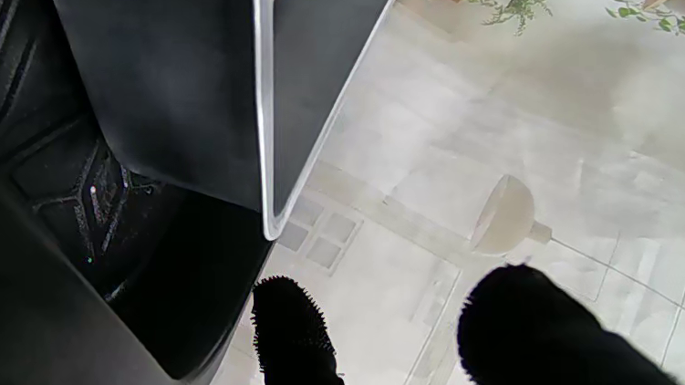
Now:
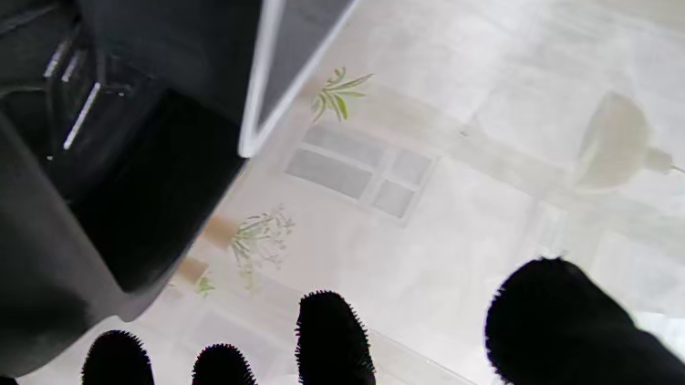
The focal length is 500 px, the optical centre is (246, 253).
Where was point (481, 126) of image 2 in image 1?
[399, 197]
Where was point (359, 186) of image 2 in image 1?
[298, 241]
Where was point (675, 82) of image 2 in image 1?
[560, 169]
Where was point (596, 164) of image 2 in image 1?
[490, 233]
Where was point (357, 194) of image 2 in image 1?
[295, 247]
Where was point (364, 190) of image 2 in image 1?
[301, 244]
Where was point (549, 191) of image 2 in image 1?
[450, 253]
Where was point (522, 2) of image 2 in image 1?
[442, 97]
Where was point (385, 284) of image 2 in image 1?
hidden
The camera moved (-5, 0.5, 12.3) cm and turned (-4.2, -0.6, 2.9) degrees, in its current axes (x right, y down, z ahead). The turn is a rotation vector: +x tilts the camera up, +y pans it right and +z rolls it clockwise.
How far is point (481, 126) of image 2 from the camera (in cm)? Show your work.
Match in image 1: (399, 197)
Lens distortion: small
With the camera's turn undone = (399, 197) rotated by (4.2, 0.6, -2.9) degrees = (403, 151)
Parallax in x = 403 - 481 = -78 px
Pixels from centre = 403 - 246 = 157 px
Depth = (focal length * move right - pixels from centre * move ahead) / parallax = (500 * (-5) - 157 * 12.3) / (-78) = (-2500 - 1931.1) / (-78) = -4431.1 / (-78) = 56.8 cm
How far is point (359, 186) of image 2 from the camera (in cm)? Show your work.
Match in image 1: (298, 241)
Lens distortion: small
With the camera's turn undone = (298, 241) rotated by (4.2, 0.6, -2.9) degrees = (302, 201)
Parallax in x = 302 - 359 = -57 px
Pixels from centre = 302 - 246 = 56 px
Depth = (focal length * move right - pixels from centre * move ahead) / parallax = (500 * (-5) - 56 * 12.3) / (-57) = (-2500 - 688.8) / (-57) = -3188.8 / (-57) = 55.9 cm
